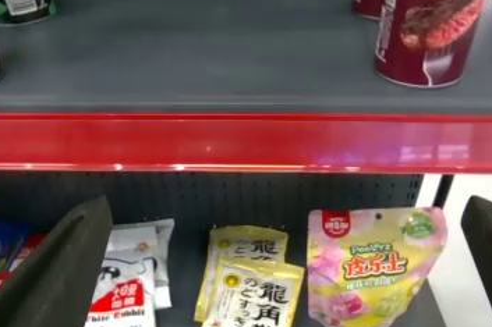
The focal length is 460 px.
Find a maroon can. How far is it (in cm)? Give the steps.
Pixel: (432, 4)
Endpoints: (381, 19), (472, 36)
Span in pixels = √((472 − 381)² + (36 − 19)²) = 93 px
Actual span ≈ 6.1 cm
Distance from the camera = focal length × actual span ÷ span in pixels = 460 × 6.1 ÷ 93 = 30.2 cm
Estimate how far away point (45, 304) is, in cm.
8.9
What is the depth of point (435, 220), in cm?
56.1
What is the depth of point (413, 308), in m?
0.711
